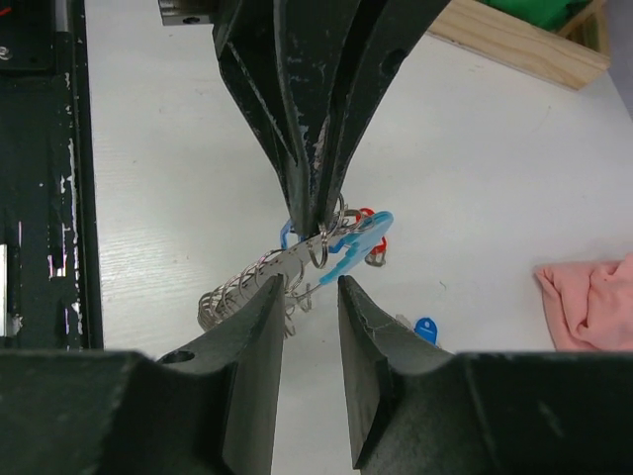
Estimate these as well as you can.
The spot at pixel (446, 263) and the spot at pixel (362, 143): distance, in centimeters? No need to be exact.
15 cm
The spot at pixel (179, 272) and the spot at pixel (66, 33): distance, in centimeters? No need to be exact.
26 cm
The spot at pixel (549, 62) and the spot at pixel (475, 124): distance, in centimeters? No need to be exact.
15 cm
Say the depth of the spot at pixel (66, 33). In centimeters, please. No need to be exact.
36 cm
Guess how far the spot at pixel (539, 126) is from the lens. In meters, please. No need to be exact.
0.50 m
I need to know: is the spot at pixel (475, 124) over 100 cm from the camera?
no
